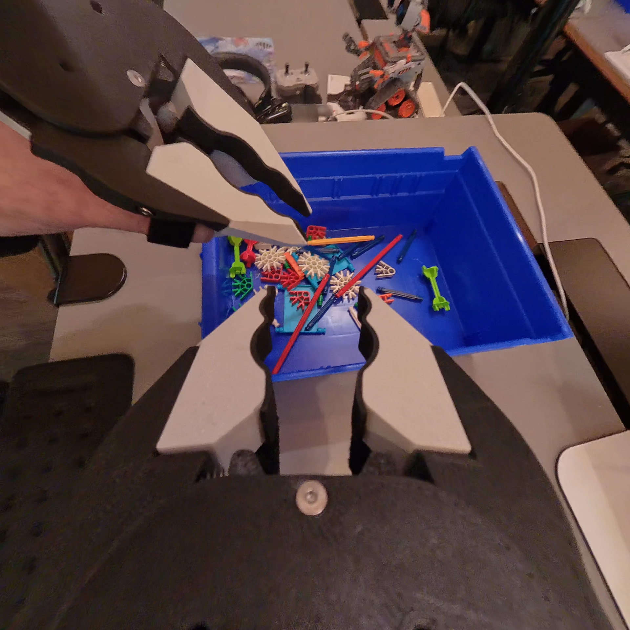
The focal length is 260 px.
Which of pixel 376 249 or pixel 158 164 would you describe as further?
pixel 376 249

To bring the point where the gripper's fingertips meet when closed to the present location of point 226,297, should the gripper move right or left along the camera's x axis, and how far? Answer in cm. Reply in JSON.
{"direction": "left", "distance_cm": 9.7}

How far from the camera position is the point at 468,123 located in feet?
1.49

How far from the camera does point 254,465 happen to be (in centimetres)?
5.8

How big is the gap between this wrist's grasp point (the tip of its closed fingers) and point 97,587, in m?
0.13

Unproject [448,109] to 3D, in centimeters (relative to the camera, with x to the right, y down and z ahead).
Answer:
(35.0, -53.9, 69.4)

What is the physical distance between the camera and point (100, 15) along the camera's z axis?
0.334 feet

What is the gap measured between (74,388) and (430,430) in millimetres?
308

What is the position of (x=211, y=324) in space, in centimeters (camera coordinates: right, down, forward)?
(-9.4, 0.9, 24.1)

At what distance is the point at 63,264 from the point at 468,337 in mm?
471

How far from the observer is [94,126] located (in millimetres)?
98

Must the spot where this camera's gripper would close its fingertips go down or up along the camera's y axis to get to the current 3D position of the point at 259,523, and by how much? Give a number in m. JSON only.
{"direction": "down", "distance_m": 0.051}

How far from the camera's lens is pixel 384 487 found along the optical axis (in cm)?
5.1

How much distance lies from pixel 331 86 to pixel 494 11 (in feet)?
7.03

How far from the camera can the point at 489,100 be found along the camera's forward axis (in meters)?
0.72

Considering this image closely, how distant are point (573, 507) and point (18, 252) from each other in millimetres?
484

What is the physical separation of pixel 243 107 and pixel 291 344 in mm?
198

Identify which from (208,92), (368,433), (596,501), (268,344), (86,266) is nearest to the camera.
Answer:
(368,433)

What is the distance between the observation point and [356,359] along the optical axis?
28.8 centimetres

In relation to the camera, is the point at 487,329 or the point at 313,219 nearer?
the point at 487,329

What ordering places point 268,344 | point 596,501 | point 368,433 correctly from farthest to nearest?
point 596,501
point 268,344
point 368,433

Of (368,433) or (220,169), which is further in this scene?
(220,169)

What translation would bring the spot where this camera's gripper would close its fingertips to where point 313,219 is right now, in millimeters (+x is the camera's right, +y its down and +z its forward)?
(-3, -103, 174)

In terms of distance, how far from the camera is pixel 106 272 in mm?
302

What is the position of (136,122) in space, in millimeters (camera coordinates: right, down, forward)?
(-76, -81, 112)

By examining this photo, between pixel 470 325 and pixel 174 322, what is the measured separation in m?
0.33

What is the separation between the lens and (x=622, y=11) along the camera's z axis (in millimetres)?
1411
